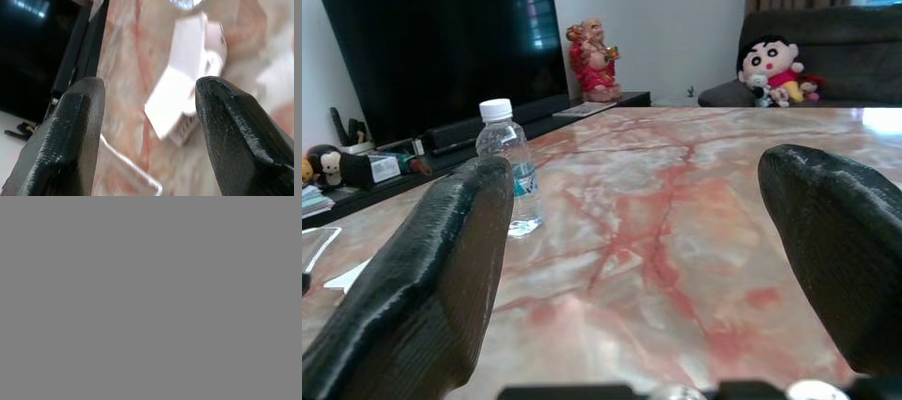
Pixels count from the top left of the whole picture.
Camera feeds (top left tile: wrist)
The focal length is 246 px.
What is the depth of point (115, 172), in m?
0.278
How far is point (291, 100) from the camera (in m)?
0.147
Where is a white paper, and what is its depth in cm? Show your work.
Location: (188, 82)
Edge pixels: (164, 138), (207, 21)
Size in pixels = sqrt((207 - 164)^2 + (138 - 21)^2) = 125 px
Real size ≈ 10.0 cm
Distance from the camera = focal length * real size / size in pixels = 246 * 10.0 / 125 = 19.7 cm
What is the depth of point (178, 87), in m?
0.230
